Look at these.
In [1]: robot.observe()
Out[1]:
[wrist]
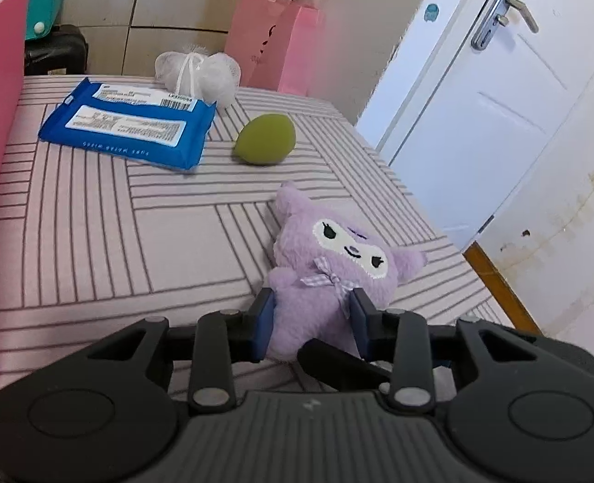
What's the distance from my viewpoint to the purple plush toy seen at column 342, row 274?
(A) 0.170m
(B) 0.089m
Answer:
A
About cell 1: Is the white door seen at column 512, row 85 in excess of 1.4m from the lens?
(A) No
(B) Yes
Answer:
A
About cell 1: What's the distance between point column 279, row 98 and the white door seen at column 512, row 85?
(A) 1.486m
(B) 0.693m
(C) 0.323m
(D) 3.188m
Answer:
B
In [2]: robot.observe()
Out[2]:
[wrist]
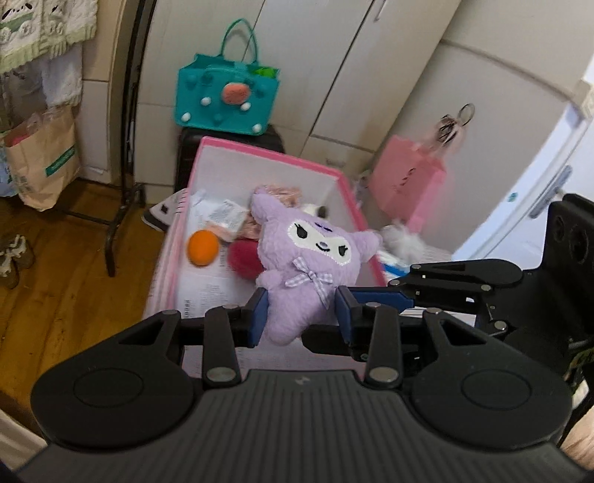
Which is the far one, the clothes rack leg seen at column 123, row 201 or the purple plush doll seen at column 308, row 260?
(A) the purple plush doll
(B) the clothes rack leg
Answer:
B
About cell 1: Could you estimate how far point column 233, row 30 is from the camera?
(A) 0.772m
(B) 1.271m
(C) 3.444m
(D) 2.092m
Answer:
A
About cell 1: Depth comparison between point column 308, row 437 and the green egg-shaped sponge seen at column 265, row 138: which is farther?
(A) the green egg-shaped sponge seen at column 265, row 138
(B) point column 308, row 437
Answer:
A
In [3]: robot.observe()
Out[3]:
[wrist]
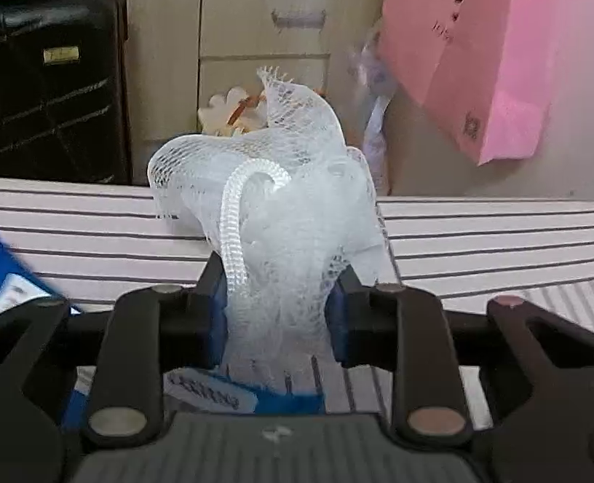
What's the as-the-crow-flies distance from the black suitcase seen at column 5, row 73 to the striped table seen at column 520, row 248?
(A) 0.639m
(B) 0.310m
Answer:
A
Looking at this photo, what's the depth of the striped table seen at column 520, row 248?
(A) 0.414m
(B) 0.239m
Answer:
B
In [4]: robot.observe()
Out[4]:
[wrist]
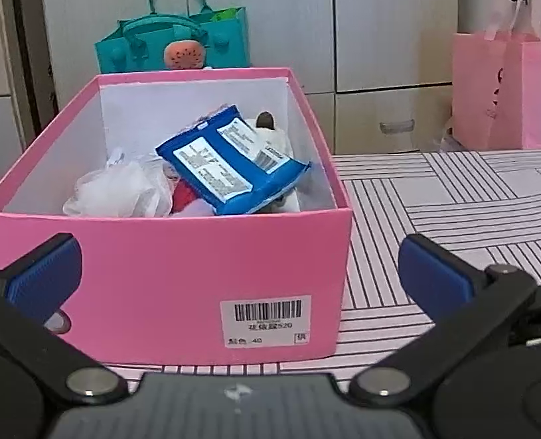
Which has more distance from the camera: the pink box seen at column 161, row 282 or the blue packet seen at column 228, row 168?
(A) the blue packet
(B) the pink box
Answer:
A
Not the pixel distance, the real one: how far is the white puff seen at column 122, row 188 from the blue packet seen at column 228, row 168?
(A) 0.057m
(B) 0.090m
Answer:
B
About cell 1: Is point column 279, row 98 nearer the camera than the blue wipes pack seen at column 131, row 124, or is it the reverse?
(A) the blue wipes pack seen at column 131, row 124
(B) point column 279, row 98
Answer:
A
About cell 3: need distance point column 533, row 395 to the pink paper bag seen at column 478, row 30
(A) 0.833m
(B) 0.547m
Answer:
B
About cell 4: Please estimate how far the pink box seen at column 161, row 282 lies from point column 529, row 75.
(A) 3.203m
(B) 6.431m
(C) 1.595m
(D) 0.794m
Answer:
D
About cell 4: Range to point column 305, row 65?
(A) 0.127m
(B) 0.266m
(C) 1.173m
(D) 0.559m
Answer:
C
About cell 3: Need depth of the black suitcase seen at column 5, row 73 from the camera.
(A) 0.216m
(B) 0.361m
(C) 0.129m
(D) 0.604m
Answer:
D
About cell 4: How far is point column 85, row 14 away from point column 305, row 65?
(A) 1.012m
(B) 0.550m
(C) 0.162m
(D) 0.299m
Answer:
B
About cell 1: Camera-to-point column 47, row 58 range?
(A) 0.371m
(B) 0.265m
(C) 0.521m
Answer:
C
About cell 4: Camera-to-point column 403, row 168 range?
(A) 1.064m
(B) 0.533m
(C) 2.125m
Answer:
B
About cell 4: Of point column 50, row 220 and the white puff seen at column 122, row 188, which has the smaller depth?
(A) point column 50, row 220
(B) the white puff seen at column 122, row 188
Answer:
A
